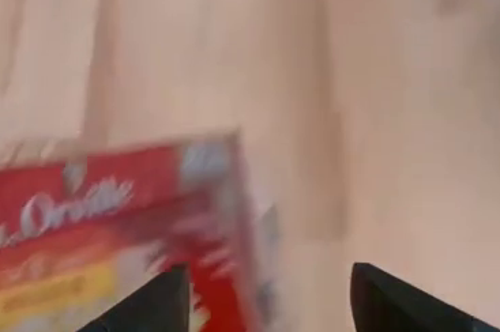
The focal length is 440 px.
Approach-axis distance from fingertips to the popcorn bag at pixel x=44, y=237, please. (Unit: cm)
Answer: 8.8 centimetres.
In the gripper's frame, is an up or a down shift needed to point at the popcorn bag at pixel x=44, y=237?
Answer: Down.
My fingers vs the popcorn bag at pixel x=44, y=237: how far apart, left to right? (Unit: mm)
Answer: Left 98 millimetres.
